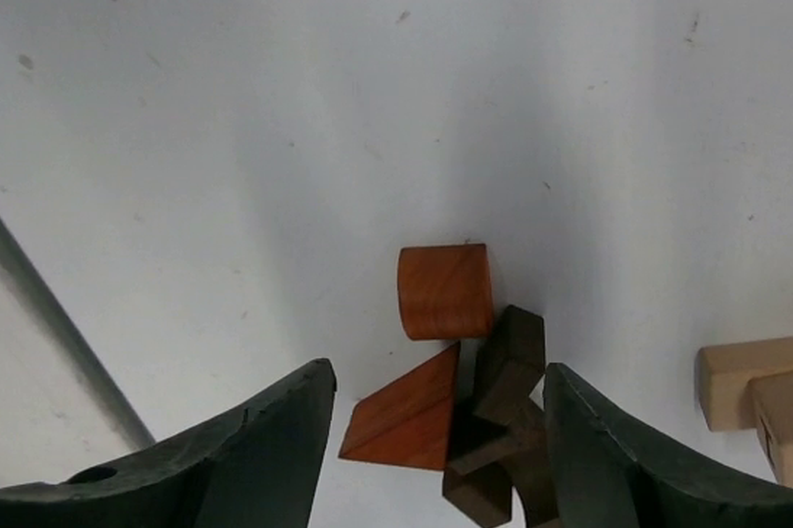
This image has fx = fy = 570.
Is the reddish-brown wood block seen at (x=442, y=282) small enough across to fit a 40 millimeters opening? True or false? Answer: true
How far does the camera sit from the dark block seen at (x=511, y=359), in millimetres? Answer: 186 millimeters
What's the depth to the reddish-brown wood block seen at (x=442, y=282), in millimetres? Answer: 186 millimeters
